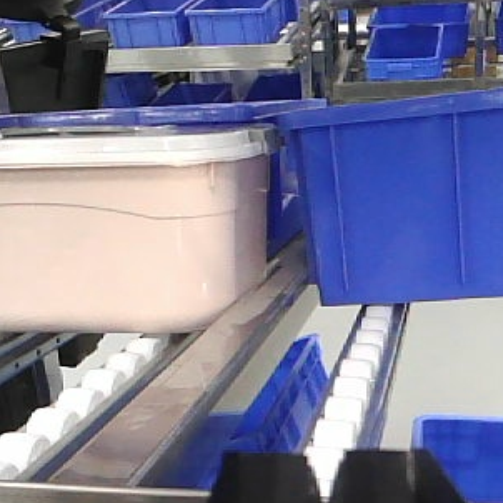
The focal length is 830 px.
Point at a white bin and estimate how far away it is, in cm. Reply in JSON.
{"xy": [69, 229], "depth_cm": 61.2}
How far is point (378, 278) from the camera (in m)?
0.69
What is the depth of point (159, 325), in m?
0.63
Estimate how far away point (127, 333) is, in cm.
64.3
